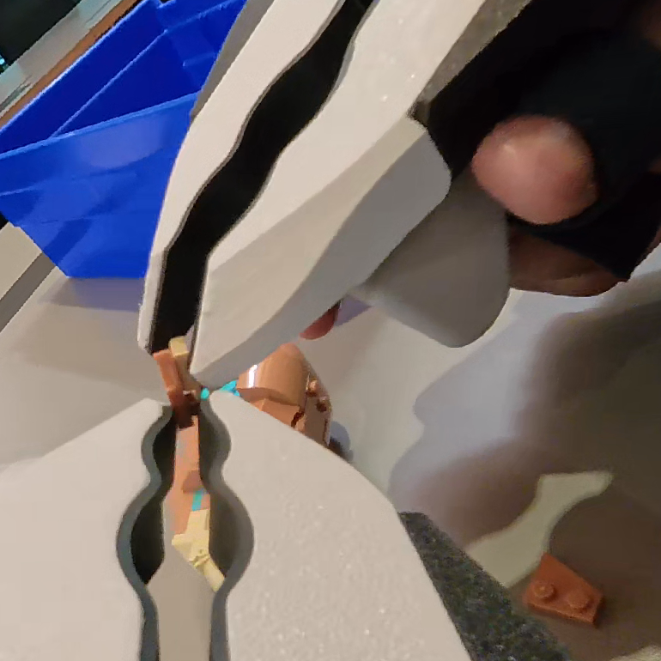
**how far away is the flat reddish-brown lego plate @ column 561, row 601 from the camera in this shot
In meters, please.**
0.172

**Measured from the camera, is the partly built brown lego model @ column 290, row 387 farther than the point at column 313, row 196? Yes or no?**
Yes.

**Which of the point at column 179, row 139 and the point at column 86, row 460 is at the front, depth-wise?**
point at column 86, row 460

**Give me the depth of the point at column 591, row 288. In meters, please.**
0.201

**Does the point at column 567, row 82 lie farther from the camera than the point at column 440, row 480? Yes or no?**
No.

